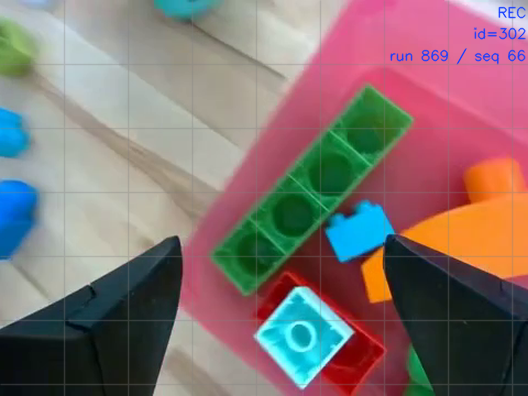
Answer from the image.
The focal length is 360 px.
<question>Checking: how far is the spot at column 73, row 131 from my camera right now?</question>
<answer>About 27.2 cm</answer>
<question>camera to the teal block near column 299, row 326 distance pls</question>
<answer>About 16.7 cm</answer>
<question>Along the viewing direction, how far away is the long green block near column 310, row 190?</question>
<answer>About 19.6 cm</answer>
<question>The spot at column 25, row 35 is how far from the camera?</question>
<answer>About 27.9 cm</answer>
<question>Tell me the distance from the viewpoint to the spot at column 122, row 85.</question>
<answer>About 26.6 cm</answer>
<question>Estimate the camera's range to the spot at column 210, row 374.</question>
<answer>About 23.3 cm</answer>
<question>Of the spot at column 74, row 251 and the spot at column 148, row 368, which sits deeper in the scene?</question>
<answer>The spot at column 74, row 251</answer>
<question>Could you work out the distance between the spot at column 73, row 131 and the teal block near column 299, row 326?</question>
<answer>About 22.4 cm</answer>
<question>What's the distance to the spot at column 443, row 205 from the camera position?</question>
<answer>About 21.2 cm</answer>
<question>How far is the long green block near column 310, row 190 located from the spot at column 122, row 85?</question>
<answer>About 17.1 cm</answer>
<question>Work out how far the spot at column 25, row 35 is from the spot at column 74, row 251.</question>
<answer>About 17.8 cm</answer>
